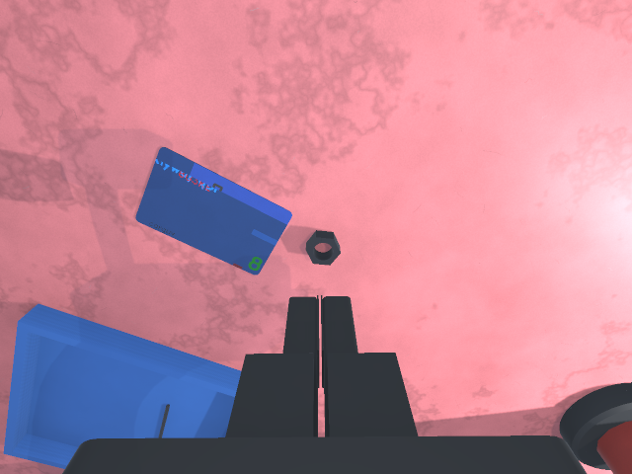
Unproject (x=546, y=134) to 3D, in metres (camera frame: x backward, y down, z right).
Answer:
(-0.194, -0.057, 0.130)

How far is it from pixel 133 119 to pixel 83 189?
57mm

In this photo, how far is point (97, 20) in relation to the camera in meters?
0.171

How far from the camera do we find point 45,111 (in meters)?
0.190

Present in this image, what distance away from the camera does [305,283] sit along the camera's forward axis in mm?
241

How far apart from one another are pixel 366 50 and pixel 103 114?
147 millimetres

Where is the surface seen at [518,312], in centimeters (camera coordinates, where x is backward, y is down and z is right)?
(-25.1, 5.5, 14.8)

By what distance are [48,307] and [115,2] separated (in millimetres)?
209

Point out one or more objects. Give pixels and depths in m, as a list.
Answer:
- nut [321,255]: 0.226 m
- card [210,212]: 0.216 m
- tray [106,389]: 0.287 m

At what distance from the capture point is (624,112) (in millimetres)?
188

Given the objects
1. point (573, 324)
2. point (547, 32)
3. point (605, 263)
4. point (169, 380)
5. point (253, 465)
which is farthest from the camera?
point (169, 380)

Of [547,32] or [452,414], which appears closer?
[547,32]

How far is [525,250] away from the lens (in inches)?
8.96

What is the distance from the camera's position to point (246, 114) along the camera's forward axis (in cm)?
19.0

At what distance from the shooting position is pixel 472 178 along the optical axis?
206 millimetres

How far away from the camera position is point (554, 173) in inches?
8.03

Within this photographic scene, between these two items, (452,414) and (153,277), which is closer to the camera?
(153,277)

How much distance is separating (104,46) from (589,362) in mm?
391
